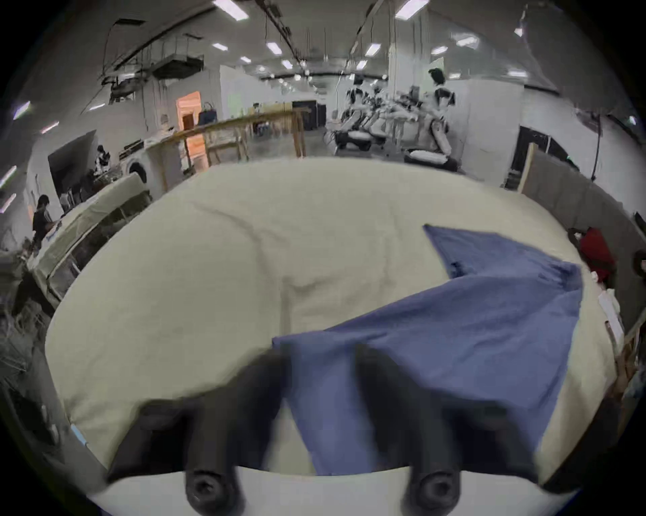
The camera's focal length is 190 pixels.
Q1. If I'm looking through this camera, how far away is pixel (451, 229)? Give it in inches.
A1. 14.3 in

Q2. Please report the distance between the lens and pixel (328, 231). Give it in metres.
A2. 0.353 m

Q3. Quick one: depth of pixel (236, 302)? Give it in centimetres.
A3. 23.3 cm

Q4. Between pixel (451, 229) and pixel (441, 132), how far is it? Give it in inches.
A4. 93.1 in

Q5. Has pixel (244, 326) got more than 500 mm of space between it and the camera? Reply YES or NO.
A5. NO

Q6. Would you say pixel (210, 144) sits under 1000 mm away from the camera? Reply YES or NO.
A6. NO

